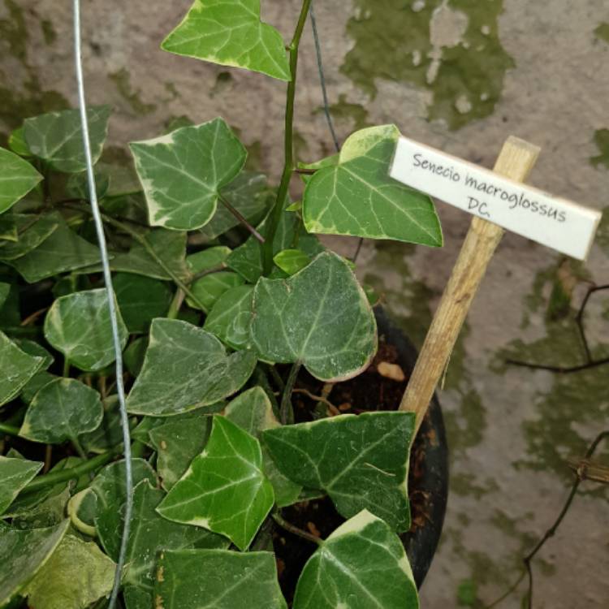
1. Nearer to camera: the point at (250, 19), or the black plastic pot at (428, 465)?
point at (250, 19)
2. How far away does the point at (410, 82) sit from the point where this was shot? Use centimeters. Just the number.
64.6
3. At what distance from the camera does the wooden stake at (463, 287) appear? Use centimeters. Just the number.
44.6
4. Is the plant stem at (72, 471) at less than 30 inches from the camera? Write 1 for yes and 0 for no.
1
